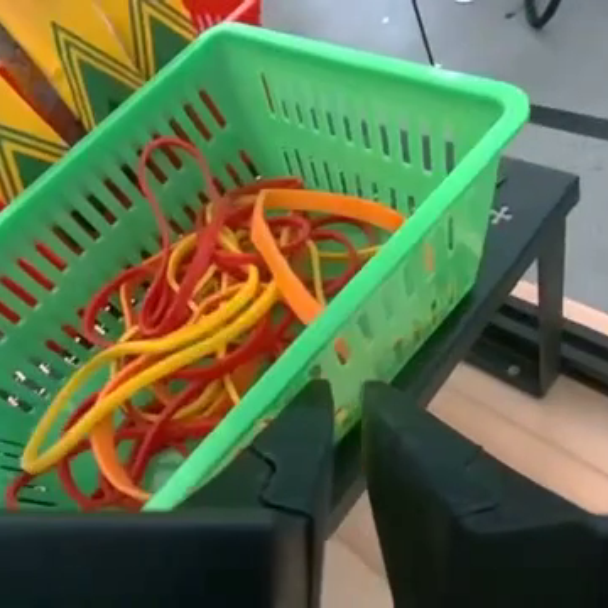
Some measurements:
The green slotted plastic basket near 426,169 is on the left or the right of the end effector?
right

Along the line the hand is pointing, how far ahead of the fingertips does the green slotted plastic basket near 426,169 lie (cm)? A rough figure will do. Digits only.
5

